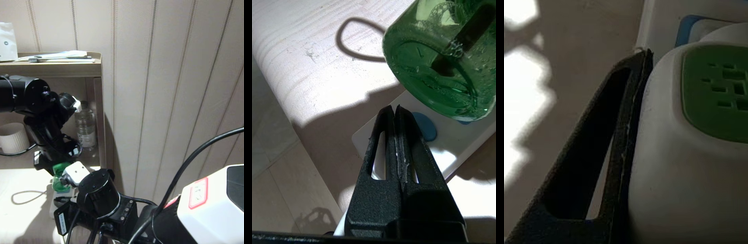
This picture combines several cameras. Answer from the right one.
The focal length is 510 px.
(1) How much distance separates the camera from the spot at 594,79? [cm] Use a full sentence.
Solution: The spot at 594,79 appears at a camera distance of 19.1 cm.
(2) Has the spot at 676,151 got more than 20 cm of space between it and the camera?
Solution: No
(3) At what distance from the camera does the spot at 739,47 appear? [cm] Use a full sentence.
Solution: From the viewpoint of this photo, the spot at 739,47 is 9.4 cm away.
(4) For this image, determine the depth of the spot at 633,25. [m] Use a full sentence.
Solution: Measured from the camera, the spot at 633,25 is 0.176 m away.
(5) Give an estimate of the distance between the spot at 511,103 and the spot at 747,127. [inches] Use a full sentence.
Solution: The spot at 511,103 and the spot at 747,127 are 5.4 in apart.
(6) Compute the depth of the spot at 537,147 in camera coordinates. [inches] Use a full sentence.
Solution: From the viewpoint of this photo, the spot at 537,147 is 8.4 in away.
